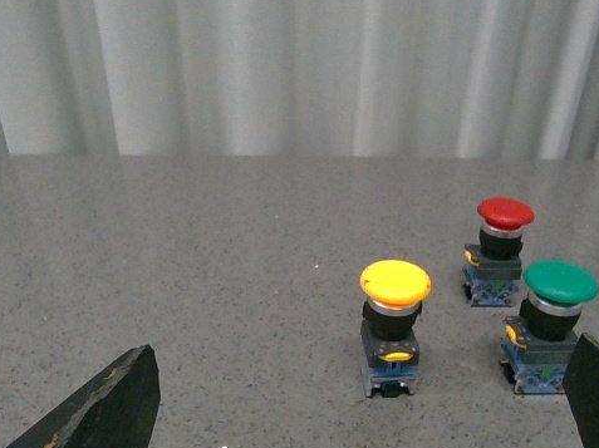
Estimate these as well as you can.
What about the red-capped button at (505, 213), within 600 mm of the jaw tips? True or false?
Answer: true
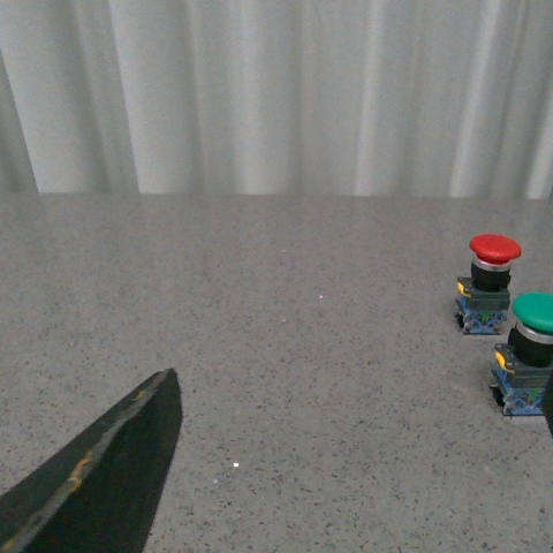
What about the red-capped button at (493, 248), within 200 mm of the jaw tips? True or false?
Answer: false
